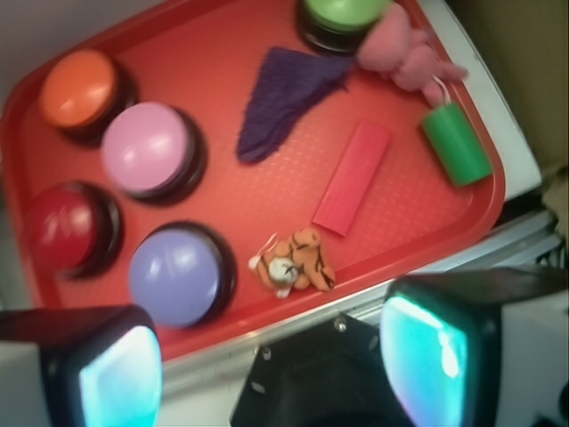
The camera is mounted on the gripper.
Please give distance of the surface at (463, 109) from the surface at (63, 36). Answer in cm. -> They're about 36.7 cm apart.
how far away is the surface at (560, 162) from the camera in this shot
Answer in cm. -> The depth is 22.6 cm.
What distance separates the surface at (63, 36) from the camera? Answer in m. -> Roughly 0.259 m from the viewpoint.
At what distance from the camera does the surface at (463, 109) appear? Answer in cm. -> That's 22.6 cm.
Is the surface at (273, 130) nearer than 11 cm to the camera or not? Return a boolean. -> False
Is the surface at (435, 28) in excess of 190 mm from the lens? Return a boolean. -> True
